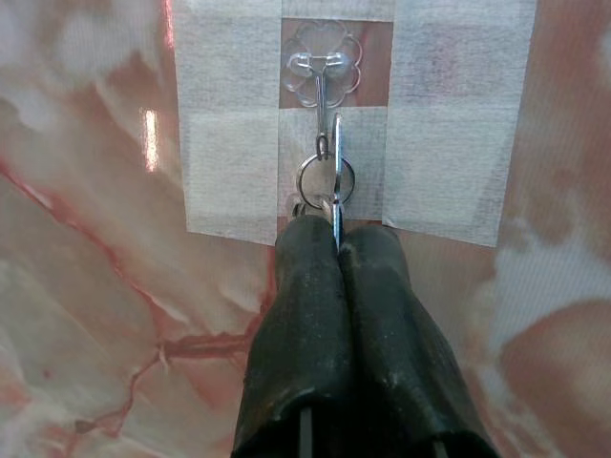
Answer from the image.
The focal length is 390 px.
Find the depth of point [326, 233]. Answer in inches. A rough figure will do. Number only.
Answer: 4
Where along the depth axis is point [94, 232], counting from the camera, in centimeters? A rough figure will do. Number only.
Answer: 14
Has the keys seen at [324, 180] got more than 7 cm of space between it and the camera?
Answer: yes
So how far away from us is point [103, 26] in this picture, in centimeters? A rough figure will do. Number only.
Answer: 11
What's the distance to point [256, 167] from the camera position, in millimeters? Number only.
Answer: 115
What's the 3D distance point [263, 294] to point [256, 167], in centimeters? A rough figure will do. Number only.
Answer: 5
